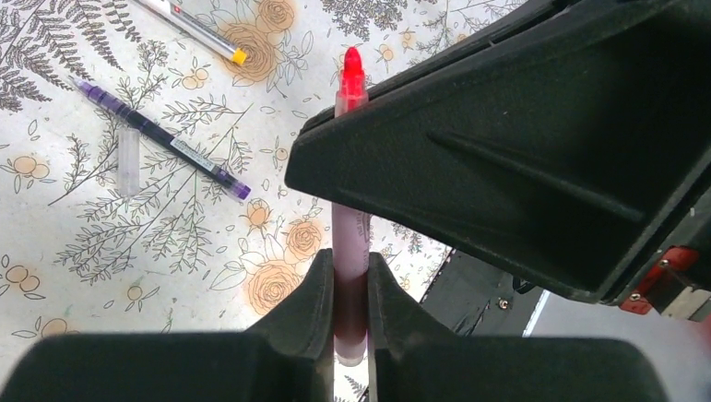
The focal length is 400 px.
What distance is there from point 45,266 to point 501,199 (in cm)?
24.9

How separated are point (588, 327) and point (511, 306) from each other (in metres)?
0.133

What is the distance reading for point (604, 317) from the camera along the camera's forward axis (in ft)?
1.475

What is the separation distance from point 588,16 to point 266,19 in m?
0.268

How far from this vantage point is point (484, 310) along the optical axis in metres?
0.362

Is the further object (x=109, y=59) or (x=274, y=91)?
(x=274, y=91)

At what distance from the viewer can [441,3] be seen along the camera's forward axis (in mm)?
379

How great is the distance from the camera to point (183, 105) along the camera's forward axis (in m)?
0.265

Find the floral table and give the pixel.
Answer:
[24, 261]

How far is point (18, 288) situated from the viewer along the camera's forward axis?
217 millimetres

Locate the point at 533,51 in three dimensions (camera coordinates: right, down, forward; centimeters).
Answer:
(3.5, -2.9, 7.7)

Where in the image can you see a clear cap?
(129,159)

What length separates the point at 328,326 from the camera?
0.288ft

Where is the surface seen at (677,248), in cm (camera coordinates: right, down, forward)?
(7.2, 1.1, 8.6)

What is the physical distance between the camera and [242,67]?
0.938ft

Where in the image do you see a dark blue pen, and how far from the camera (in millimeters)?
[156, 135], 249 millimeters

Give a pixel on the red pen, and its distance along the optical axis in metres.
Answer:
(350, 230), 0.109 metres

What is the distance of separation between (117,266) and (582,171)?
0.822ft

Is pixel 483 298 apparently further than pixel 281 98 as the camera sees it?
Yes

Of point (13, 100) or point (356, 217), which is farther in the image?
point (13, 100)

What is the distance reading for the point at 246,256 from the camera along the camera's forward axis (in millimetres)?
275
